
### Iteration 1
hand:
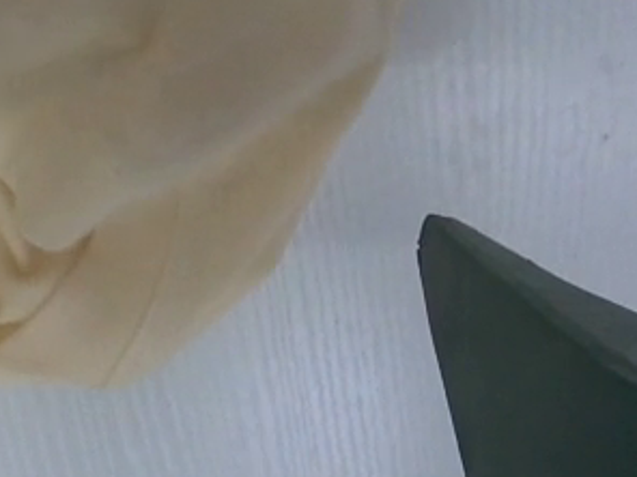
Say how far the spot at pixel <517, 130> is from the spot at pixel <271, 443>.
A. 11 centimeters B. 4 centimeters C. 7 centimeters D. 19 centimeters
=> A

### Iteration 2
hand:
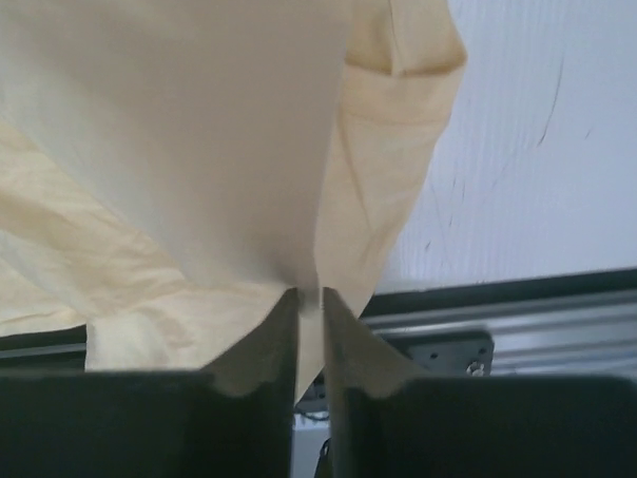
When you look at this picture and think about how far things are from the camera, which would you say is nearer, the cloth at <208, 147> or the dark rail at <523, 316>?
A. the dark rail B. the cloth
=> B
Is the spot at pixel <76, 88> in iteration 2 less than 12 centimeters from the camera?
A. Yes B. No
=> B
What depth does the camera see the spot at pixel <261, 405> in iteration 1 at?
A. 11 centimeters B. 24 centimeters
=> B
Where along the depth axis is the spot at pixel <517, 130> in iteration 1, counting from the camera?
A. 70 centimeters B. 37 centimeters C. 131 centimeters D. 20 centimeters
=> D
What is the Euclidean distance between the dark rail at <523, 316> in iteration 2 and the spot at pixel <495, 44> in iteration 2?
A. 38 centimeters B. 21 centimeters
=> B
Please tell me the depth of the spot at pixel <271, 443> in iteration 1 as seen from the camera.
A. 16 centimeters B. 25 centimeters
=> B
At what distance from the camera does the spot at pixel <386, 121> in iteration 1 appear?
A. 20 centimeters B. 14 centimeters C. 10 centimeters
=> A
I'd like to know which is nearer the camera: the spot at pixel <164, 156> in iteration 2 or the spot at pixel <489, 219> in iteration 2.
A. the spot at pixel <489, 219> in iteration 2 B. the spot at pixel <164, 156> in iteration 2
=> B
